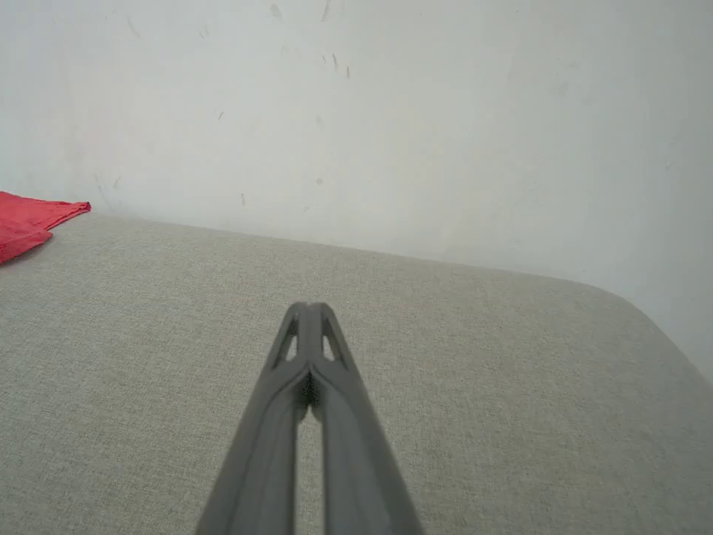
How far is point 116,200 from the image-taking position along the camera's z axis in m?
0.615

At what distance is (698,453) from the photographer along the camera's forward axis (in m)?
0.268

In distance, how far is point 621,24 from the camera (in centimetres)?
44.0

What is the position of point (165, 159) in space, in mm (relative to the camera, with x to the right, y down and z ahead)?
(-308, -175, 568)

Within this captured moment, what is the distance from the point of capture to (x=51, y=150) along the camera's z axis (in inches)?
22.64

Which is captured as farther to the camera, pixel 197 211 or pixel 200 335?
pixel 197 211

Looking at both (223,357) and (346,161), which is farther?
(346,161)

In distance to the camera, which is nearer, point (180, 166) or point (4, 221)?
point (4, 221)

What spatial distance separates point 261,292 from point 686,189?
1.870 ft

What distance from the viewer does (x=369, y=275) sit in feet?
1.374

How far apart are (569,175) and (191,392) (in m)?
0.537

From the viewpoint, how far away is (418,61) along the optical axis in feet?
1.559

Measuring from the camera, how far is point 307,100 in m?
0.509

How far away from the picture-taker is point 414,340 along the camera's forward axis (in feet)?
1.081

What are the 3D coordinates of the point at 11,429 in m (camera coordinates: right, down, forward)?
(-0.221, 0.104, 0.198)

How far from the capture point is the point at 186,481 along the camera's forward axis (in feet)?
0.643

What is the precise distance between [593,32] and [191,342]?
1.769 ft

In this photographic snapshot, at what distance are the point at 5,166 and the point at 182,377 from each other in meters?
0.676

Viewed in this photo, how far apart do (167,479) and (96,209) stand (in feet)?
2.015

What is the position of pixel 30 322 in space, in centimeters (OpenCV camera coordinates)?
(-27.4, 4.5, 27.1)

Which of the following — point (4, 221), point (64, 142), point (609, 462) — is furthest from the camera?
point (64, 142)

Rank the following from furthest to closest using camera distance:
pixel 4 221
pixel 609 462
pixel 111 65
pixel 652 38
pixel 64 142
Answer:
1. pixel 64 142
2. pixel 111 65
3. pixel 652 38
4. pixel 4 221
5. pixel 609 462

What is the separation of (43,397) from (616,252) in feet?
2.318
